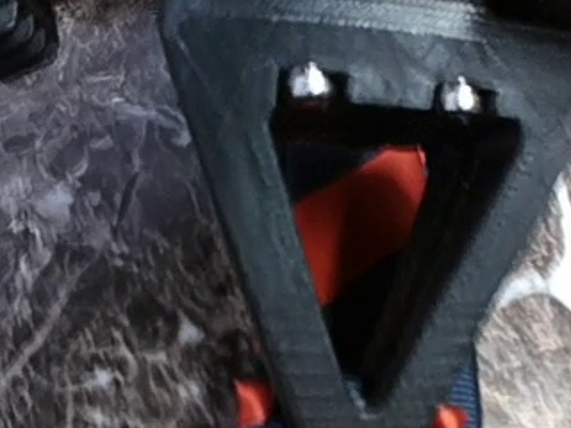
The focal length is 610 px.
Measured from the camera, the spot at column 175, row 341 is 12.7 centimetres away.
The camera is separated from the spot at column 438, row 57 by 7.7 centimetres.
The camera is separated from the spot at column 239, row 321 by 13.1 centimetres.
In camera coordinates, the spot at column 24, row 312 has a depth of 12.8 centimetres.
By my estimate, the spot at column 256, row 220 is 8.0 centimetres from the camera.
The spot at column 521, row 118 appears at a camera distance of 7.9 centimetres.
